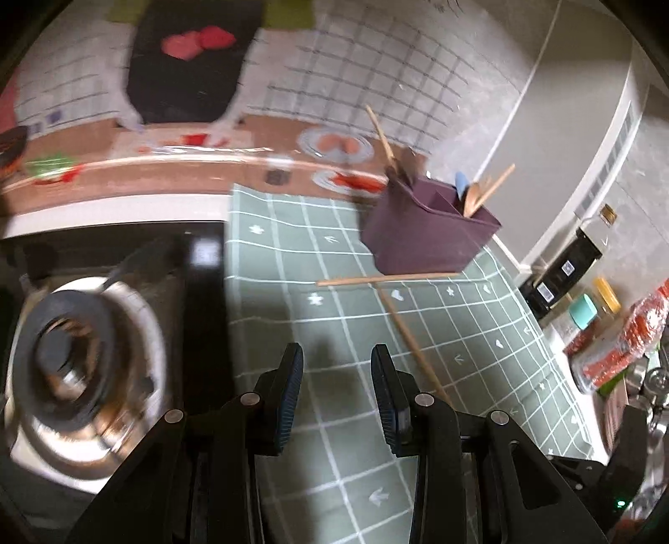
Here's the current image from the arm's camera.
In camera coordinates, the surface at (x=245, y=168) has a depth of 0.31 metres.
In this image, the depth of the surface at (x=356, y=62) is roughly 0.24 metres.
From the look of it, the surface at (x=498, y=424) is 0.06 metres from the camera.
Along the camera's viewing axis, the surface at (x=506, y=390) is 0.25 metres out.
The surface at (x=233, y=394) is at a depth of 0.16 metres.
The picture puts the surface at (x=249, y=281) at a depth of 0.23 metres.
